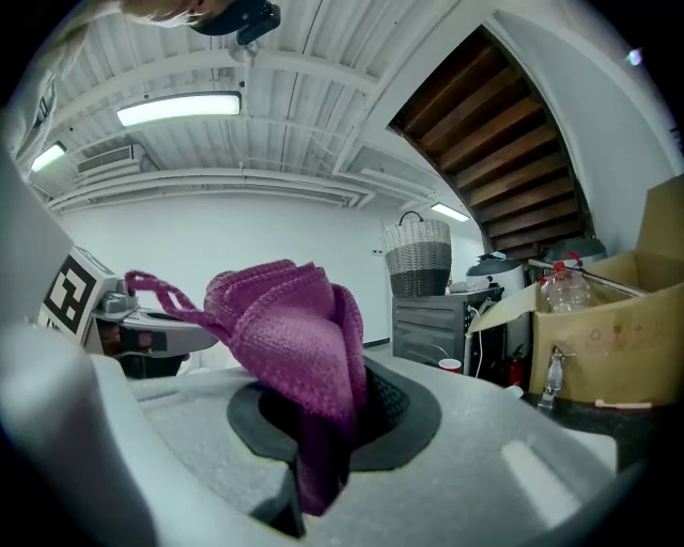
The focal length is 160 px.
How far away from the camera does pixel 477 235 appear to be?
3.65m

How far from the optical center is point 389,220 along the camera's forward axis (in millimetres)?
2762

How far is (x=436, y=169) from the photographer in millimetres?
1401

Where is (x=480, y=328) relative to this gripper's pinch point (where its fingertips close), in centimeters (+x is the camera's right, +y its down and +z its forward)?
(47.7, 14.4, 31.8)

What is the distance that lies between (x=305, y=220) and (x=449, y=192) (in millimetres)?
2370

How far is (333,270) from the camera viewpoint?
88.83 inches

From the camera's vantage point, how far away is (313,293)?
88 millimetres

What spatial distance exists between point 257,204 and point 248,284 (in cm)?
232.9

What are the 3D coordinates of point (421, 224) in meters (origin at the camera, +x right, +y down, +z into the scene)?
(0.439, -0.240, 0.801)

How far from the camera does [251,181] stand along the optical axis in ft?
5.39

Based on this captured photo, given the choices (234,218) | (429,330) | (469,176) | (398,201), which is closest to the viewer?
(429,330)

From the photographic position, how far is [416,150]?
1.35 meters

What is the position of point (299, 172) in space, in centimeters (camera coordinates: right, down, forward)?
(-57.0, -138.5, 207.7)

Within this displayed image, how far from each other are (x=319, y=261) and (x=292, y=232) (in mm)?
531

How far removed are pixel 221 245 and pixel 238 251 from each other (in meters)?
0.24

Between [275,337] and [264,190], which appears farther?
[264,190]

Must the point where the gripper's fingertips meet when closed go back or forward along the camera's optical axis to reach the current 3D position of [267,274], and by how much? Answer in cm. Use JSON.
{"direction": "back", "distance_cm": 2.2}

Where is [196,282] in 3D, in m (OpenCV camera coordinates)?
(-1.724, 0.156, 1.569)

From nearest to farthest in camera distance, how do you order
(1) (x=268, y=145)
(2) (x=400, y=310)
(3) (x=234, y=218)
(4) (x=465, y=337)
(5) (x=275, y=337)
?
(5) (x=275, y=337)
(4) (x=465, y=337)
(2) (x=400, y=310)
(1) (x=268, y=145)
(3) (x=234, y=218)

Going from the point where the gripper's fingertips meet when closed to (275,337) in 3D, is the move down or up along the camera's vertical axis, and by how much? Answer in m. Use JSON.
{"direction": "up", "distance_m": 0.024}

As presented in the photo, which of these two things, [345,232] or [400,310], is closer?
[400,310]

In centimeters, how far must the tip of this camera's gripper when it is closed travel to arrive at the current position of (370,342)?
246.5

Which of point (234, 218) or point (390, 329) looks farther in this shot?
point (390, 329)

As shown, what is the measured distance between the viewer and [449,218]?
3.19 meters

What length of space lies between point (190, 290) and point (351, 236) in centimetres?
228.4

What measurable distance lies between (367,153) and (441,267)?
1694 millimetres

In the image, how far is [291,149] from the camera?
167.3cm
